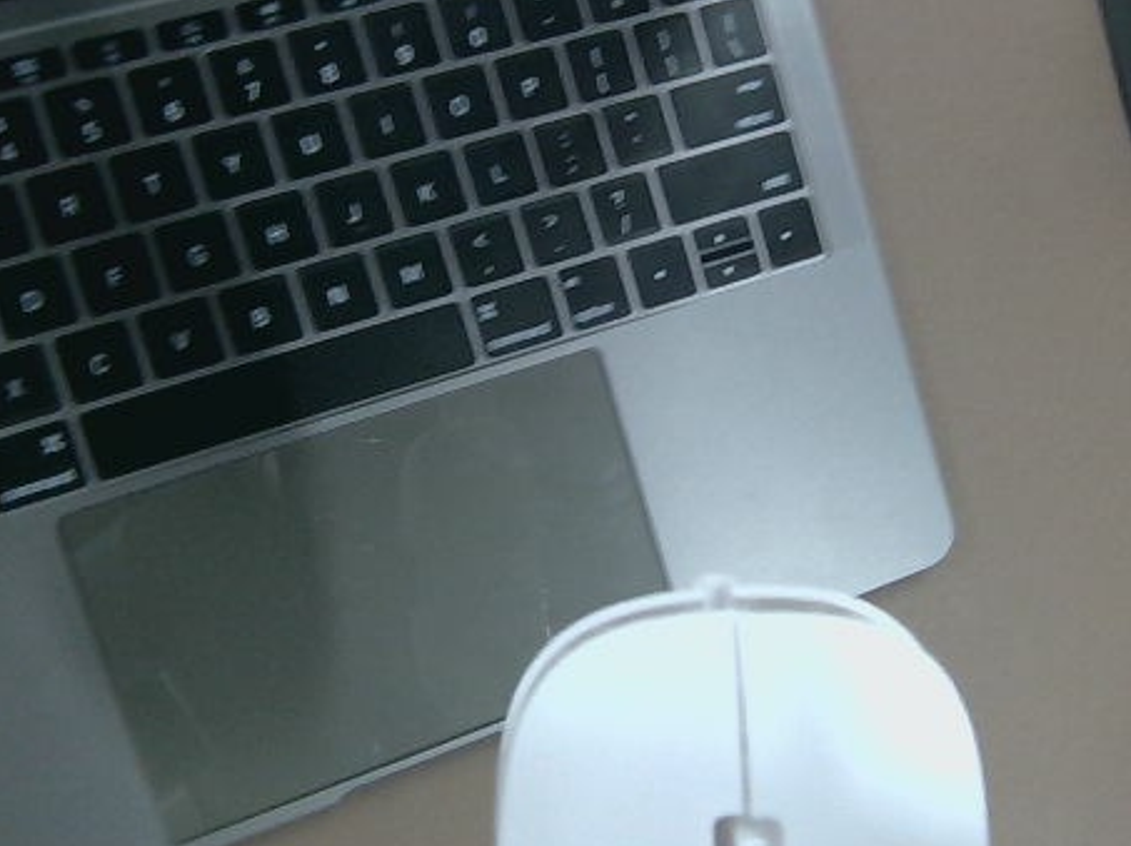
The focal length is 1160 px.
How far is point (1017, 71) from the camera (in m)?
0.346
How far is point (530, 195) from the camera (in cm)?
30.4
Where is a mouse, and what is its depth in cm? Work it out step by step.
Pixel: (745, 789)
Endpoints: (500, 778), (982, 778)
Size in pixels = 982 - 500 = 482 px
Actual size: about 5.4 cm
Depth = focal length * actual size / size in pixels = 1160 * 5.4 / 482 = 13.0 cm
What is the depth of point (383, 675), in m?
0.300
